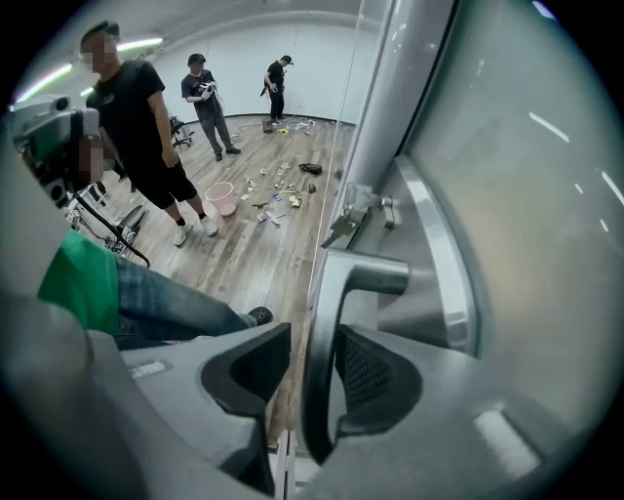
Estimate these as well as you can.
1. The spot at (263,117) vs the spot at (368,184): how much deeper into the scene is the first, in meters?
2.77 m
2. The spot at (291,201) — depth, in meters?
1.52 m
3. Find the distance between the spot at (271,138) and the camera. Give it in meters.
2.35 m
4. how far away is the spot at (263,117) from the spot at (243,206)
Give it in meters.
3.32 m
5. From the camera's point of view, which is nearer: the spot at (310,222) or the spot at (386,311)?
The spot at (386,311)
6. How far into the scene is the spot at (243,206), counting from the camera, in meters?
1.44 m
